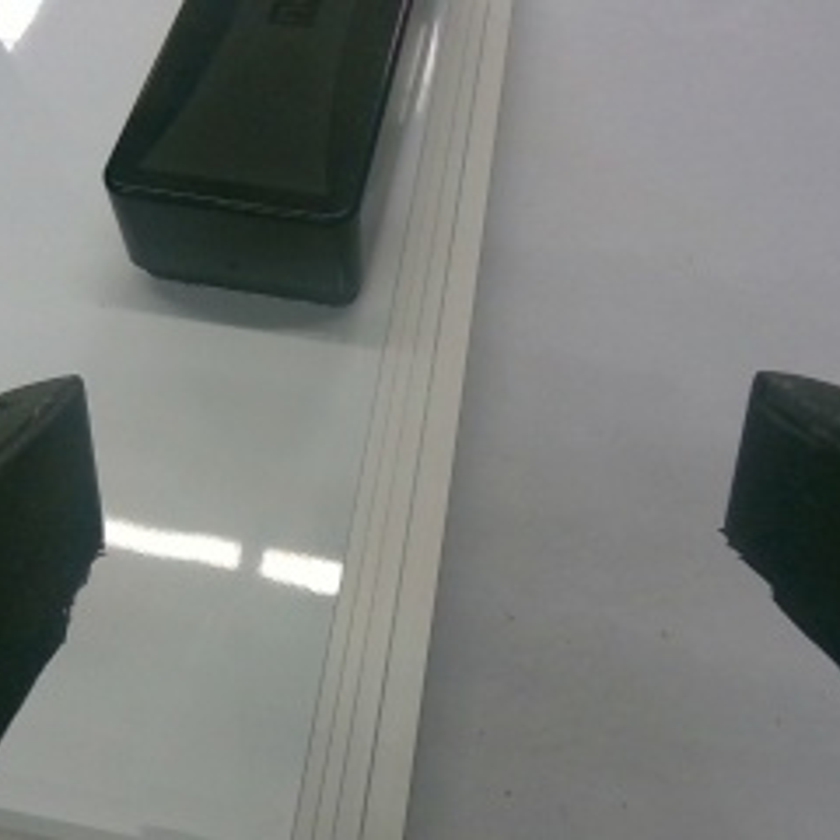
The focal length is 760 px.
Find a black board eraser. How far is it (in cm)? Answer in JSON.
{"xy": [239, 180], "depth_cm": 14.4}
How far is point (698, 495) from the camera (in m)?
0.155
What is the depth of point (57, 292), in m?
0.172
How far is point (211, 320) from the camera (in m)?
0.169
